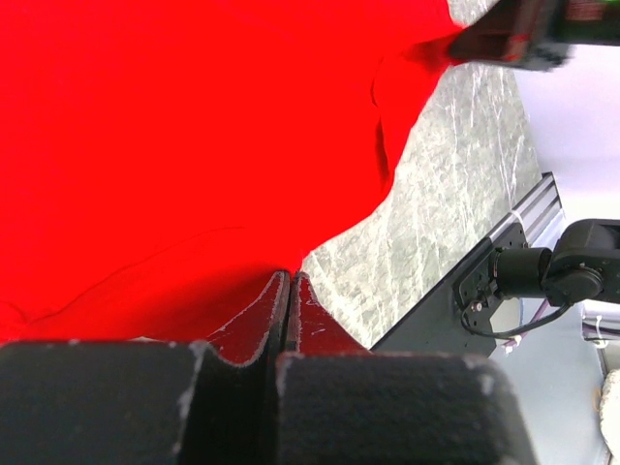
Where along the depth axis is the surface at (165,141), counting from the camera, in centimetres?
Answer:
roughly 24.1 centimetres
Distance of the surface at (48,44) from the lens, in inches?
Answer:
roughly 8.0 inches
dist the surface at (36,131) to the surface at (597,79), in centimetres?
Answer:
roughly 69.8 centimetres
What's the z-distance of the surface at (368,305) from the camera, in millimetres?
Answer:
roughly 354 millimetres
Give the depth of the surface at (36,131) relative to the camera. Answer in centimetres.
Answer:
roughly 19.7 centimetres
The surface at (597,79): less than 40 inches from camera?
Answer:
yes
